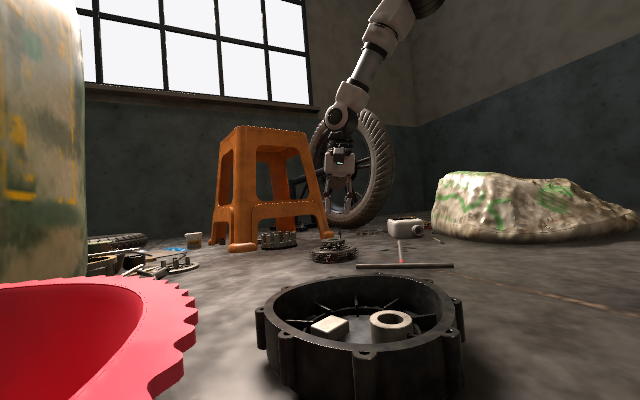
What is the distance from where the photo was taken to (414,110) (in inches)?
113.96

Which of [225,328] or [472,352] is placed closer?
[472,352]

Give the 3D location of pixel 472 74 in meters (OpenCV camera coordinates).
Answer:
(1.361, -1.120, 2.284)

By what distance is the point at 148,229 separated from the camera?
1.77 meters

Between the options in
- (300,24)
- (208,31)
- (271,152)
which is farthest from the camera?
(300,24)

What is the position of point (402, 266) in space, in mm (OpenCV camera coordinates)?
(154, 124, 479)

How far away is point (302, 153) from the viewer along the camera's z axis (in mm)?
1071

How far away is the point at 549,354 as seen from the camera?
0.20 metres

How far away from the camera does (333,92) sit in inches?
97.08

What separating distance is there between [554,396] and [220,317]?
0.32 meters

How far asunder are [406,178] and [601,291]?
2566mm

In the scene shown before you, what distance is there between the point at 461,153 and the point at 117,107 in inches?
110.52

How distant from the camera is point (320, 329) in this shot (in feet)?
0.76

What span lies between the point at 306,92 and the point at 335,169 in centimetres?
195.0

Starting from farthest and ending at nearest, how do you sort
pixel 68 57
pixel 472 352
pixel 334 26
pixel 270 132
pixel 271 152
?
pixel 334 26
pixel 271 152
pixel 270 132
pixel 68 57
pixel 472 352

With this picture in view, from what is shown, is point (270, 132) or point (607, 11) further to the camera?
point (607, 11)

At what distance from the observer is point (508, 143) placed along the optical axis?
2050 millimetres

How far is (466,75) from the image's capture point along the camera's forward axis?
2335 mm

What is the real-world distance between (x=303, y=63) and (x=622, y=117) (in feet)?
7.31

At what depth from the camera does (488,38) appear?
214.3cm

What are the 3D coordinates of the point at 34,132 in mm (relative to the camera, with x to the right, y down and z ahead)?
(-310, -73, 278)

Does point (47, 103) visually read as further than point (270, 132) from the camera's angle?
No

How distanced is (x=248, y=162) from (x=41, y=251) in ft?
2.23
